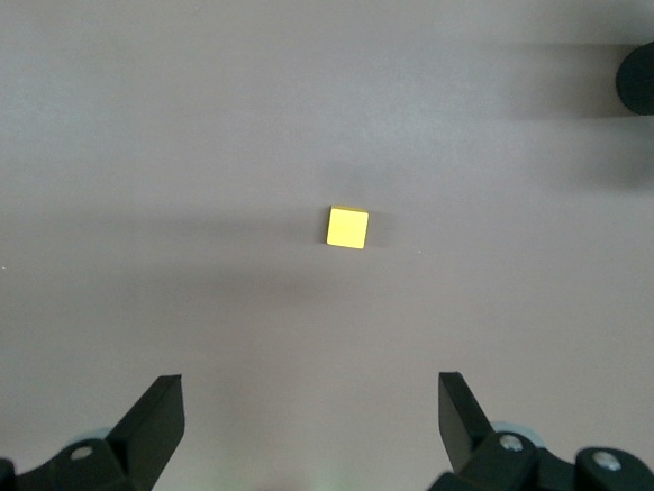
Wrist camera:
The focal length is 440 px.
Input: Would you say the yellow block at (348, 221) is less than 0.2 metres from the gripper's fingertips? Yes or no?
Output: No
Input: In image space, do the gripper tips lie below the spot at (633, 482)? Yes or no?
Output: No
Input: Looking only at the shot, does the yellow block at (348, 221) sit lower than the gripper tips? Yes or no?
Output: No
